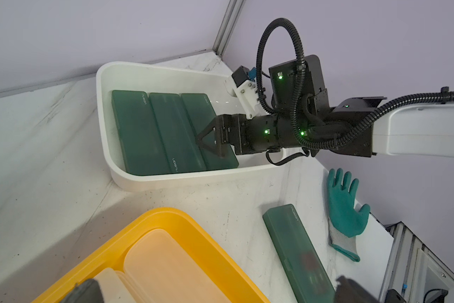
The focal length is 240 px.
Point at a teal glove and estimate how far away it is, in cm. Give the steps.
Position in the image: (349, 220)
Opposite edges: (347, 171), (351, 259)
Span in the image = √((351 - 347)² + (259 - 171)²) = 88 px
Real span ≈ 21.9 cm
Distance from the camera = focal length × real span / span in the image = 240 × 21.9 / 88 = 59.7 cm
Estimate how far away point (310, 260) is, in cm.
44.0
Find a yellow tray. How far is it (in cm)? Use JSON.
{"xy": [227, 275], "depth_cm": 33.5}
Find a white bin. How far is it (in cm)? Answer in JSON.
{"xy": [119, 75], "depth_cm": 46.0}
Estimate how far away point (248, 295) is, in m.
0.326
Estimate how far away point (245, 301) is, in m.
0.332
